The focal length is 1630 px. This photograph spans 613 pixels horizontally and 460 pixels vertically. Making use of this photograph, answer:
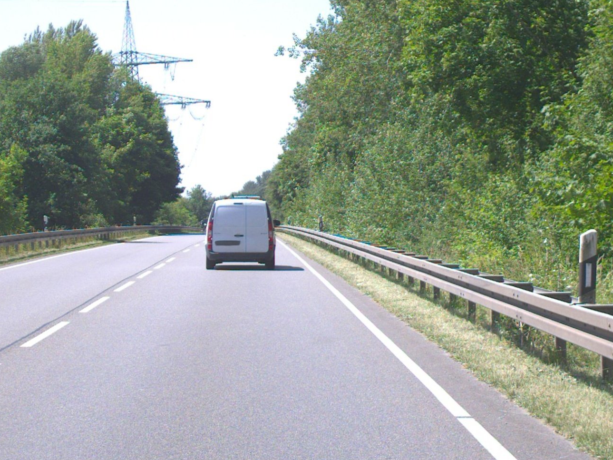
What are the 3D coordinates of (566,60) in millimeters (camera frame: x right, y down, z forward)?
(6036, -3907, 37969)

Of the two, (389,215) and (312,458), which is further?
(389,215)

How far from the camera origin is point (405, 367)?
50.8 feet

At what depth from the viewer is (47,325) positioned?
68.0ft

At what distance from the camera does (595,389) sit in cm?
1283

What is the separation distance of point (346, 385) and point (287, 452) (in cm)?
390

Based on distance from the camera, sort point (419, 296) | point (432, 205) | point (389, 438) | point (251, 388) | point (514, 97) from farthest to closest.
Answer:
point (432, 205) → point (514, 97) → point (419, 296) → point (251, 388) → point (389, 438)

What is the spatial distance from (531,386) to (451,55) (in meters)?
26.2

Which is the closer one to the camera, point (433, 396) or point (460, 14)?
point (433, 396)

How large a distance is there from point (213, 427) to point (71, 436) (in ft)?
3.25

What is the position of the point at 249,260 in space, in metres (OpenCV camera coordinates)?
(-1.40, 0.74, 40.18)

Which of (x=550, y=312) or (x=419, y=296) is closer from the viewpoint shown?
(x=550, y=312)

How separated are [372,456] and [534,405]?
252 centimetres

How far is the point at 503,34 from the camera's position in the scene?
123ft

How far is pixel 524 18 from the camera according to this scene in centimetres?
3913

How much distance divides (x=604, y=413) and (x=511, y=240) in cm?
2400

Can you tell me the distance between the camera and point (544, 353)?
15773 mm

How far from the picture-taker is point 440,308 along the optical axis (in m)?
23.1

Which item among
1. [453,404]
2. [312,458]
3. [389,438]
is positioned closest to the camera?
[312,458]

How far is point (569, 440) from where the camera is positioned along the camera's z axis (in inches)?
419

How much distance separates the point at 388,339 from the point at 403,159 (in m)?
34.4

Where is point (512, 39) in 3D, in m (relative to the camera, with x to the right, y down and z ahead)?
(4.69, -4.31, 37.19)

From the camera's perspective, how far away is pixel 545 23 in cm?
3845
